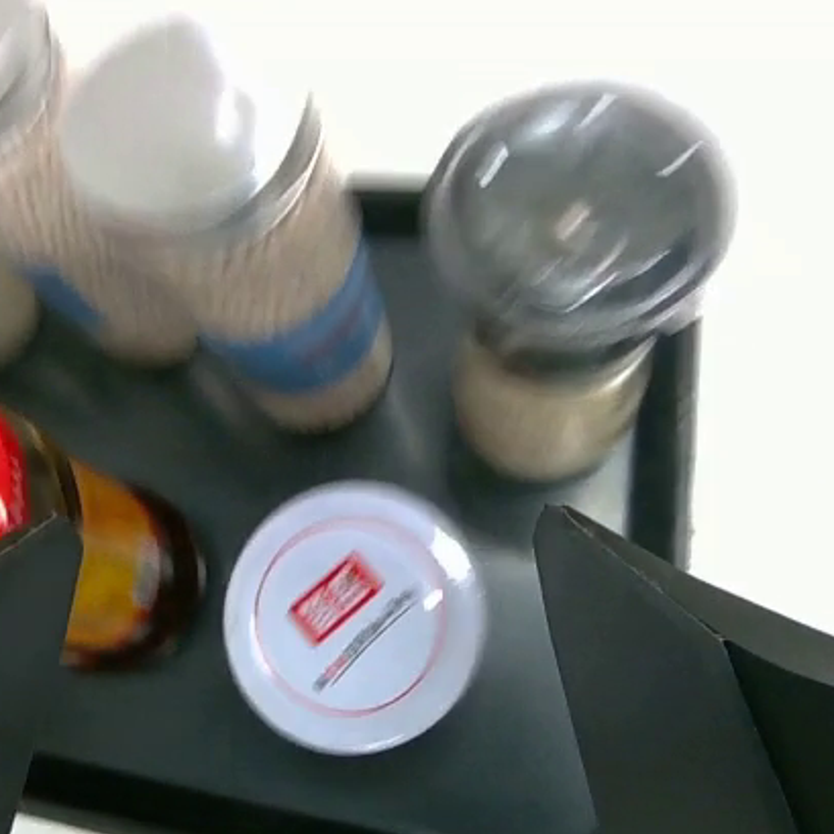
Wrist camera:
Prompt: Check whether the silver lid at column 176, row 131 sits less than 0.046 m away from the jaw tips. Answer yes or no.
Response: no

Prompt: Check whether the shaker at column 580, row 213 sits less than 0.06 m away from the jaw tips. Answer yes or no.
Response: no

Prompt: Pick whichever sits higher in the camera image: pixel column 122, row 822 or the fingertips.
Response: the fingertips

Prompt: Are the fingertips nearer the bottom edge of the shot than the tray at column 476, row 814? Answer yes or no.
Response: no

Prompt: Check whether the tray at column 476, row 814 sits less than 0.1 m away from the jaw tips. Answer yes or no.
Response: no

